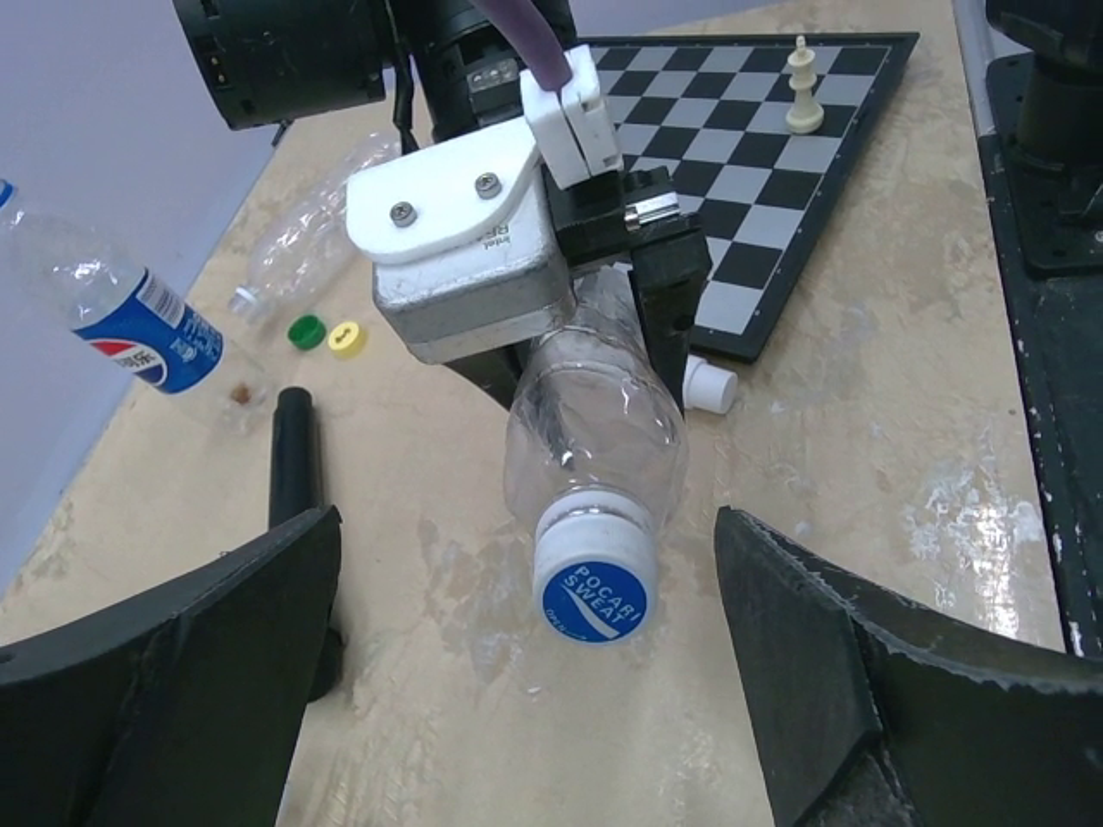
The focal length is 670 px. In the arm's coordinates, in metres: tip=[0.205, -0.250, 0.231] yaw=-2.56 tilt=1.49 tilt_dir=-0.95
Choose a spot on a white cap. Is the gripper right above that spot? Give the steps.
White cap: pixel (595, 576)
Spot straight below the gripper: (546, 552)
Gap right in the picture ≈ 0.011 m
Gap up in the picture ≈ -0.006 m
Picture right, in the arm's axes = (cos(yaw), sin(yaw)) = (cos(-2.56), sin(-2.56)) = (-0.836, -0.549)
Picture up, in the arm's axes = (-sin(yaw), cos(yaw)) = (0.549, -0.836)
Move = gap right * picture right + gap up * picture up = 0.011 * (-0.836, -0.549) + (-0.006) * (0.549, -0.836) = (-0.012, -0.001) m
New position = tip + move = (0.205, -0.250) + (-0.012, -0.001) = (0.193, -0.251) m
Length of the move = sqrt((-0.012)^2 + (-0.001)^2) = 0.012 m
Lined up (within 0.02 m)? 0.012 < 0.02, so yes
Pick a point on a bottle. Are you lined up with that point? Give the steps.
Bottle: pixel (595, 435)
Spot straight below the gripper: (546, 552)
Gap right in the picture ≈ 0.010 m
Gap up in the picture ≈ 0.038 m
Picture right, in the arm's axes = (cos(yaw), sin(yaw)) = (cos(-2.56), sin(-2.56)) = (-0.836, -0.549)
Picture up, in the arm's axes = (-sin(yaw), cos(yaw)) = (0.549, -0.836)
Move = gap right * picture right + gap up * picture up = 0.010 * (-0.836, -0.549) + 0.038 * (0.549, -0.836) = (0.013, -0.037) m
New position = tip + move = (0.205, -0.250) + (0.013, -0.037) = (0.218, -0.287) m
Length of the move = sqrt(0.013^2 + (-0.037)^2) = 0.039 m
Lined up (within 0.02 m)? 0.039 >= 0.02, so no
